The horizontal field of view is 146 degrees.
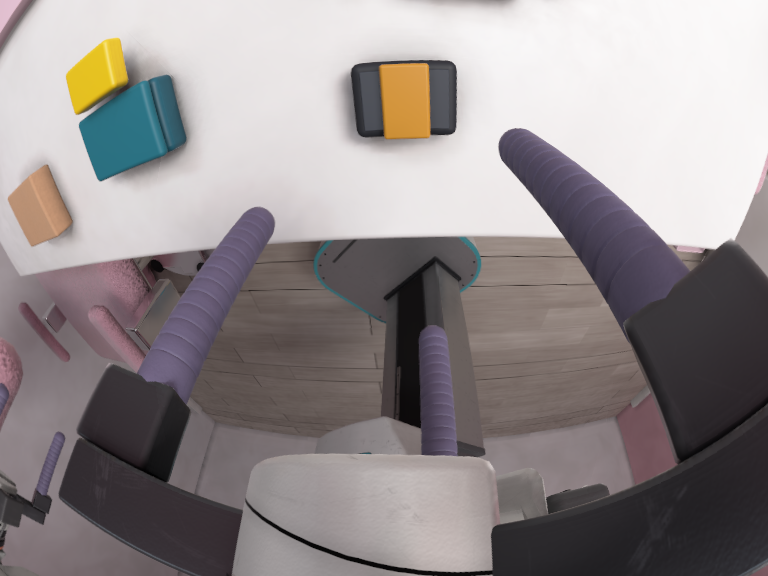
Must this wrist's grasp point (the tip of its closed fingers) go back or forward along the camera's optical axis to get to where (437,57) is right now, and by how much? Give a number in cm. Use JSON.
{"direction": "forward", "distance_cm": 7.6}

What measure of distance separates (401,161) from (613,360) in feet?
8.20

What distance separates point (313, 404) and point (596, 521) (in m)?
2.64

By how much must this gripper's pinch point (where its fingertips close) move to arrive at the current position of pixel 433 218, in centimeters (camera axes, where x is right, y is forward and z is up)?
(4.9, 19.6, 5.7)

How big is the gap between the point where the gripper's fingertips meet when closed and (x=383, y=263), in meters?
0.88

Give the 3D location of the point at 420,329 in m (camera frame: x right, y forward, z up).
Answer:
(0.104, 0.850, -0.119)

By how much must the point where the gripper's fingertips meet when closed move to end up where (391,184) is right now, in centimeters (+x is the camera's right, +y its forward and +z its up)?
(0.0, 17.0, 8.8)

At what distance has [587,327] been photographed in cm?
159.3

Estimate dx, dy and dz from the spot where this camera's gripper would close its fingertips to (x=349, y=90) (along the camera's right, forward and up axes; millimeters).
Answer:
(-41, 102, 165)

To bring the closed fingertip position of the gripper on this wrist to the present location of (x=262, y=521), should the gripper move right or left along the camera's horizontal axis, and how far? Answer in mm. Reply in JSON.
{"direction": "left", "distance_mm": 27}

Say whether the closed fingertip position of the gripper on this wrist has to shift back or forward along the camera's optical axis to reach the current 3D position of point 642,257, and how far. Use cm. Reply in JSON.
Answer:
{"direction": "back", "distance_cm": 10.3}

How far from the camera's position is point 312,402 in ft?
7.78

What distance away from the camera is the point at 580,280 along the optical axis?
1.34m

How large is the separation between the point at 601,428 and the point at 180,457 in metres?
4.82

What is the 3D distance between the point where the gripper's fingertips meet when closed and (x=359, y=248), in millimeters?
850

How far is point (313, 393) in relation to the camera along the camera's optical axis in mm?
2249

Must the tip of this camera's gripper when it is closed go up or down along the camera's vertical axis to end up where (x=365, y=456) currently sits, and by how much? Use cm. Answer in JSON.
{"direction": "down", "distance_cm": 4.7}

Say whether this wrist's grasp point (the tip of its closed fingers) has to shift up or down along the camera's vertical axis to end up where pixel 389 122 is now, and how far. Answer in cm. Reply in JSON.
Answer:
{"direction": "up", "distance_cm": 11.6}

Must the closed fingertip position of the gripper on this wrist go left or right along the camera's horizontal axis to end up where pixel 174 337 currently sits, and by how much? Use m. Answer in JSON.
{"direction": "left", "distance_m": 0.066}

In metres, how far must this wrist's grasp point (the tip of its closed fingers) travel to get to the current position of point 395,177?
0.19
